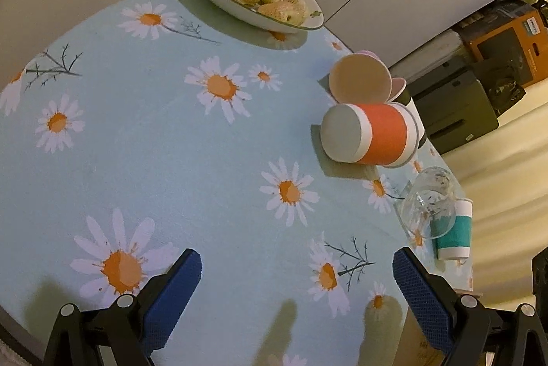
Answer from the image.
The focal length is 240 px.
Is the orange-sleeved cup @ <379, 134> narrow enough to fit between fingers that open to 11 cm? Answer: Yep
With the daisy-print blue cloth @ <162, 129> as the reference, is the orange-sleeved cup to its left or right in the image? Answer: Right
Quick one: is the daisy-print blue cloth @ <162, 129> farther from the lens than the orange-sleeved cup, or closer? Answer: Closer
